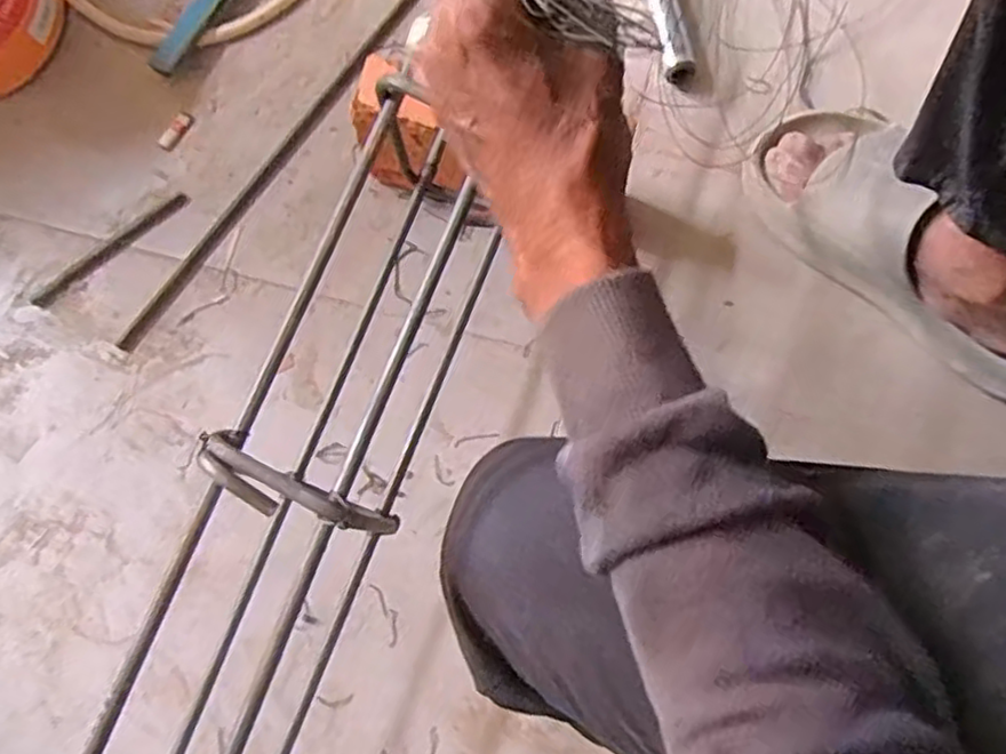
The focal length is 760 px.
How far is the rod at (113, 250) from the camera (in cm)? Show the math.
Edges: (32, 305), (183, 192)
True span ≈ 15.0 cm
Span in pixels = √((183 − 32)² + (305 − 192)²) = 189 px
Depth = focal length × true span ÷ span in pixels = 760 × 15.0 ÷ 189 = 60.3 cm
